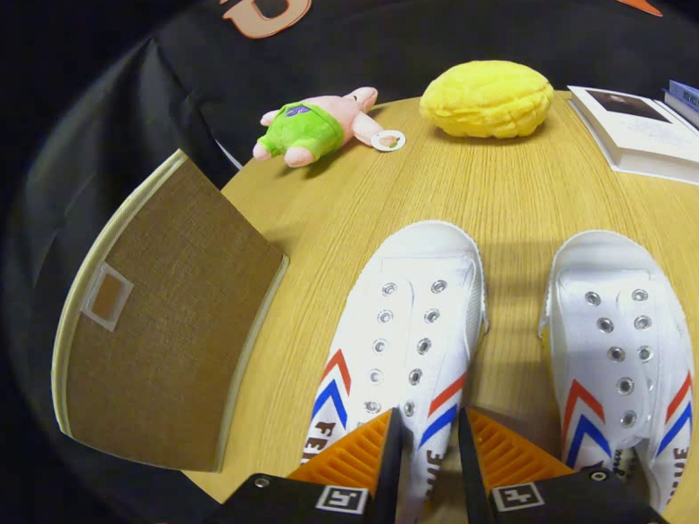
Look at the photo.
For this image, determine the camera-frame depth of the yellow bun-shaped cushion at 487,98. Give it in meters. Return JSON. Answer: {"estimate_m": 0.247}
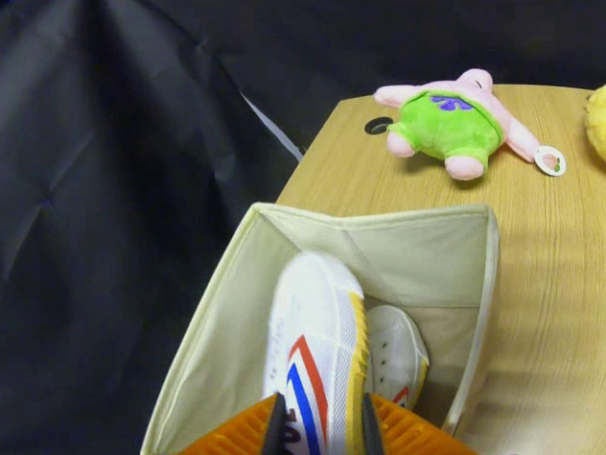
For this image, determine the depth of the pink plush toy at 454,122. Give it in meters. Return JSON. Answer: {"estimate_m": 0.335}
